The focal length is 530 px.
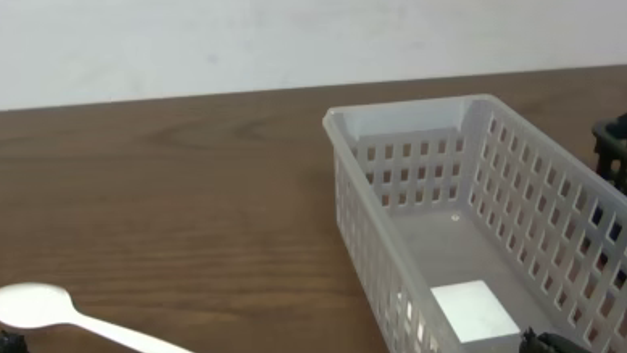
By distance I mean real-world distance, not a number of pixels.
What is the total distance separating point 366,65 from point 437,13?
0.096m

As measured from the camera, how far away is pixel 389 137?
37.0 cm

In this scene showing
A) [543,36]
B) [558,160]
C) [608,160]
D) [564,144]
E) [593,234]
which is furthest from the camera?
[543,36]

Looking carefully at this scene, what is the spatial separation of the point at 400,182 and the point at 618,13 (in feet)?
1.469

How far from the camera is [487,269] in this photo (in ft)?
1.176

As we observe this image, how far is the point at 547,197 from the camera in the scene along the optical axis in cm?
33.7

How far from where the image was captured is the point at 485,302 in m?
0.334

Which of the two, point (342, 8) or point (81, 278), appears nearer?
point (81, 278)

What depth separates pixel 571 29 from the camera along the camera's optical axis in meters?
0.654

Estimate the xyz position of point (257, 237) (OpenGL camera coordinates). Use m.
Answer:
(-0.042, -0.045, -0.384)

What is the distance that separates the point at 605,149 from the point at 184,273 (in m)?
0.286

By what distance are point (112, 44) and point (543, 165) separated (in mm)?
435

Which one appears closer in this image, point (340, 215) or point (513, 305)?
point (513, 305)

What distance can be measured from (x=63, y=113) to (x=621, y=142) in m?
0.518

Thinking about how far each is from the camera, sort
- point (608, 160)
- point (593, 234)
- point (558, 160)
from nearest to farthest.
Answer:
point (593, 234) < point (558, 160) < point (608, 160)

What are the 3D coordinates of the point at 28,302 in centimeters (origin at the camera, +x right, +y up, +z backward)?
(-18.0, -7.9, -31.4)

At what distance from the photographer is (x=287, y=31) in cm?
57.8

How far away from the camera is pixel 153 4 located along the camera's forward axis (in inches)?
20.94

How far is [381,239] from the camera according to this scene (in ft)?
0.830

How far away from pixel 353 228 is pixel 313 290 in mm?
50

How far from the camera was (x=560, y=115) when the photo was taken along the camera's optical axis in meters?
0.570

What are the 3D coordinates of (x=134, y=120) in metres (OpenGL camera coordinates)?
(-0.192, 0.060, -0.545)

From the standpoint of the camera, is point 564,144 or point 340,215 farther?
point 564,144
